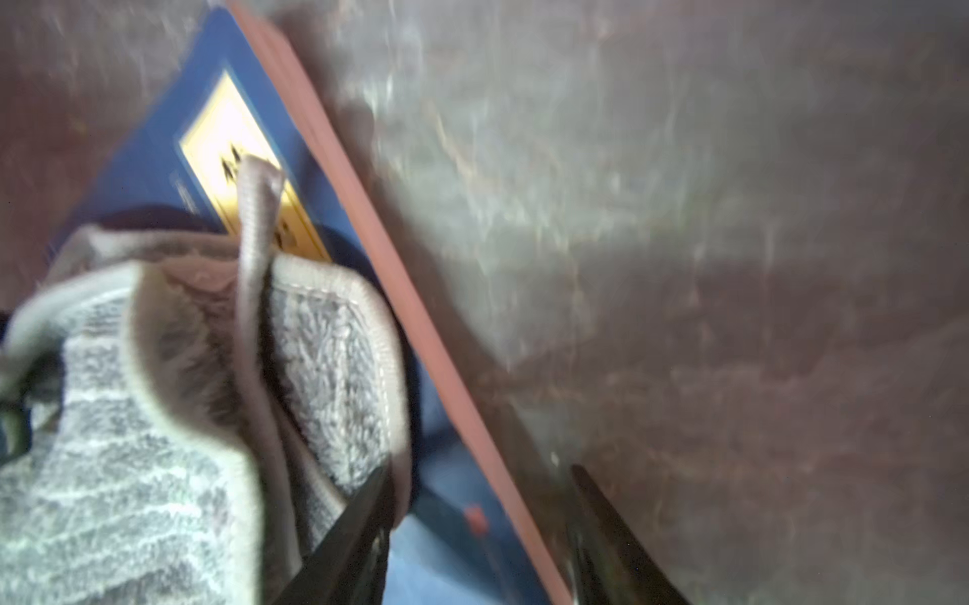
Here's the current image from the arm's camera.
If the gripper must move toward the dark blue book at (240, 104), should it shift right or left in the camera image? -> left
Does the dark blue book at (240, 104) appear somewhere other than left of the photo's centre? -> no
Of the gripper's right or left sides in the wrist camera view, which one lacks the yellow title label at (223, 135)? -> right
